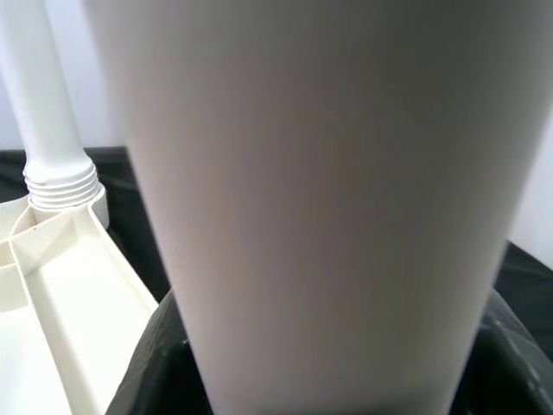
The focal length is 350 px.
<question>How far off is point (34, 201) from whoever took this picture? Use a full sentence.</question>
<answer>The estimated depth of point (34, 201) from the camera is 14.8 in.</answer>
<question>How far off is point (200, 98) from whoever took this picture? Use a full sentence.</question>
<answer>The estimated depth of point (200, 98) from the camera is 1.8 in.</answer>
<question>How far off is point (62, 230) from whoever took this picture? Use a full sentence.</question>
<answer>The estimated depth of point (62, 230) from the camera is 14.4 in.</answer>
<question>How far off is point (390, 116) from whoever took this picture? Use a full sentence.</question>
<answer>The estimated depth of point (390, 116) from the camera is 1.7 in.</answer>
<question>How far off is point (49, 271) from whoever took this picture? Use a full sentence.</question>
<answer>The estimated depth of point (49, 271) from the camera is 13.1 in.</answer>
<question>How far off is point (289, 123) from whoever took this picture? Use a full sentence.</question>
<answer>The estimated depth of point (289, 123) from the camera is 1.8 in.</answer>
